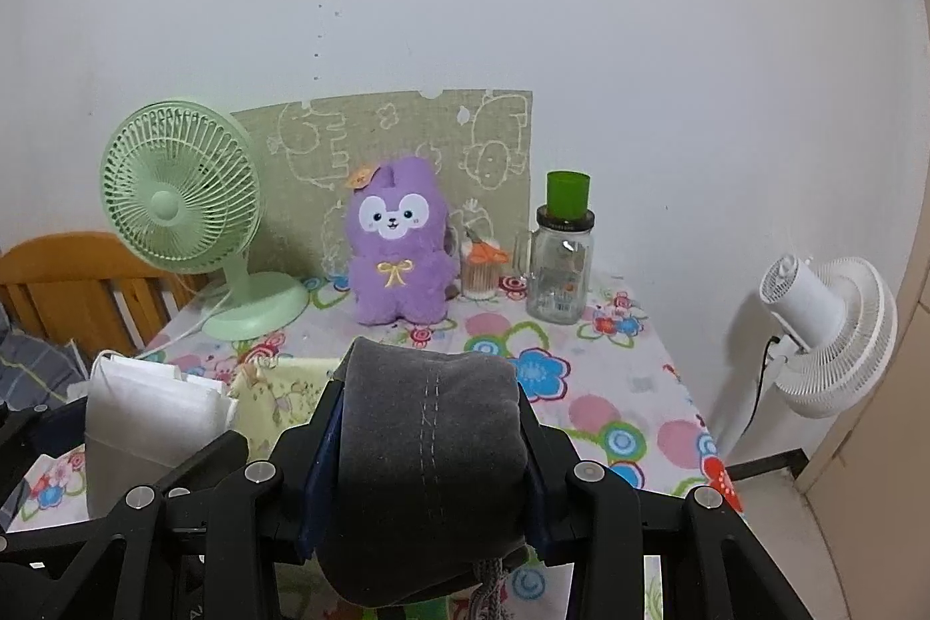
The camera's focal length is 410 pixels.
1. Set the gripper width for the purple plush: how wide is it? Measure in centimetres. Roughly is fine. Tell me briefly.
Around 12cm, I'd say.
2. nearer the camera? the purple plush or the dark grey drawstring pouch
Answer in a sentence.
The dark grey drawstring pouch is nearer the lens.
